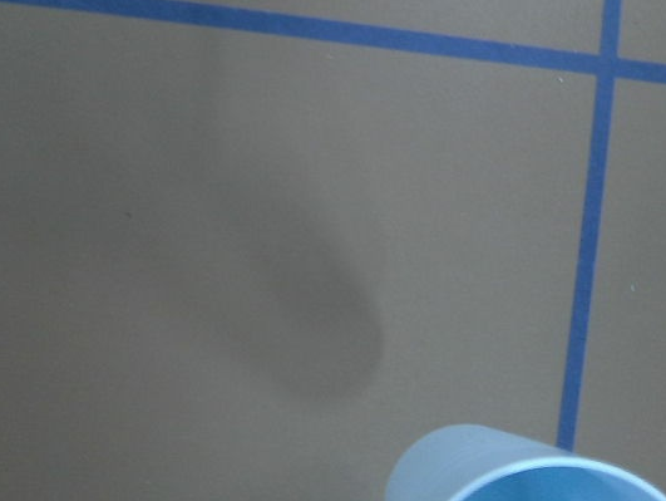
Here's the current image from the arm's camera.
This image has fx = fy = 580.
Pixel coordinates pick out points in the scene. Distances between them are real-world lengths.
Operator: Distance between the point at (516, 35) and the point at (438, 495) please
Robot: 214 mm
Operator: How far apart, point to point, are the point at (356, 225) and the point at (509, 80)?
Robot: 101 mm
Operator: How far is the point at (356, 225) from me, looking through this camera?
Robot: 276 mm
